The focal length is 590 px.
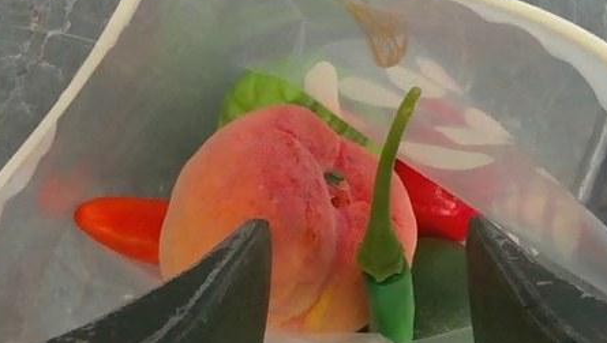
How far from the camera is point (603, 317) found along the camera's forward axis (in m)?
0.080

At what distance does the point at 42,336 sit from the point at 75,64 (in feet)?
0.411

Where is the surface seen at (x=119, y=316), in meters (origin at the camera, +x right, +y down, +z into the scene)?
(-0.027, 0.021, 0.091)

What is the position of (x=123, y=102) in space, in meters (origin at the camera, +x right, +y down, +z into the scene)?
(-0.087, -0.034, 0.300)

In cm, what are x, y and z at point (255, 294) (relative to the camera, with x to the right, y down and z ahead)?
(-1.0, 2.6, 12.8)

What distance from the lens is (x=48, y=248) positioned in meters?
0.279

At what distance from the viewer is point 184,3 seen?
0.315 metres

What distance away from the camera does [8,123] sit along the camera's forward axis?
279 mm

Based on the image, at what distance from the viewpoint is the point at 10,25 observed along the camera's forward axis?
28.5cm

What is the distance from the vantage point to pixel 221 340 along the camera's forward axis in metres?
0.102

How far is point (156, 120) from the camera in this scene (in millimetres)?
305

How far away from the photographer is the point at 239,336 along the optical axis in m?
0.114

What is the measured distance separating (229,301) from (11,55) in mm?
226

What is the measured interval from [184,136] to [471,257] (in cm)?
20.5

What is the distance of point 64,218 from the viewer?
283mm
